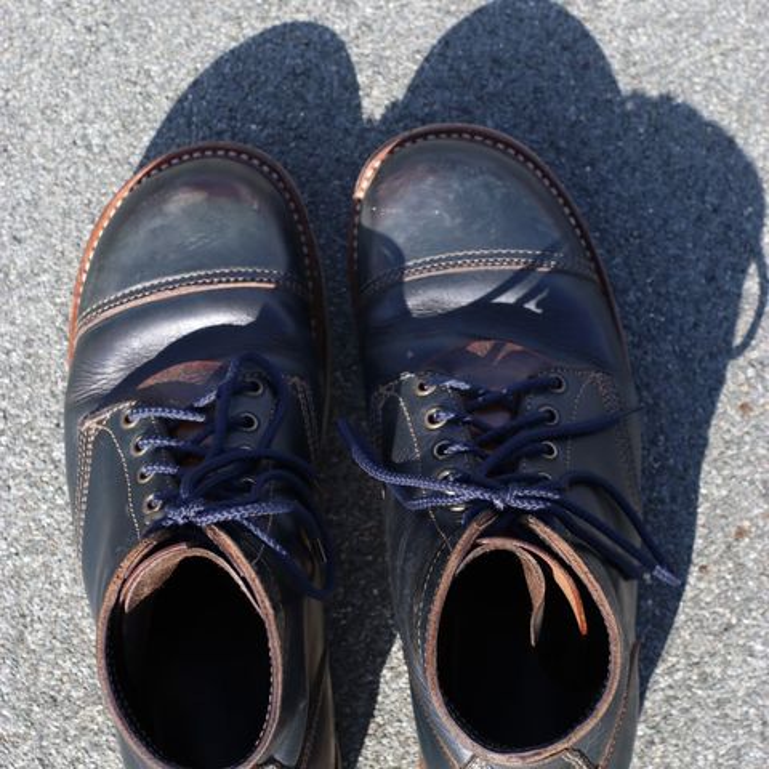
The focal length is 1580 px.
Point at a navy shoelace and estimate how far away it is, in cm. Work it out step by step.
Location: (513, 481)
Edges: (340, 423), (676, 577)
Size in the image = sqrt((676 - 340)^2 + (577 - 423)^2) = 370 px
Physical size ≈ 15.0 cm
Depth = focal length * physical size / size in the image = 1580 * 15.0 / 370 = 64.1 cm
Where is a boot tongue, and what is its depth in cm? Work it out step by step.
Location: (165, 571)
Edges: (124, 582), (229, 564)
Size in the image = sqrt((229 - 124)^2 + (582 - 564)^2) = 107 px
Physical size ≈ 4.2 cm
Depth = focal length * physical size / size in the image = 1580 * 4.2 / 107 = 62.0 cm
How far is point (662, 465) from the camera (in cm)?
72.6
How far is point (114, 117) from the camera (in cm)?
76.2
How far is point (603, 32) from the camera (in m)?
0.751
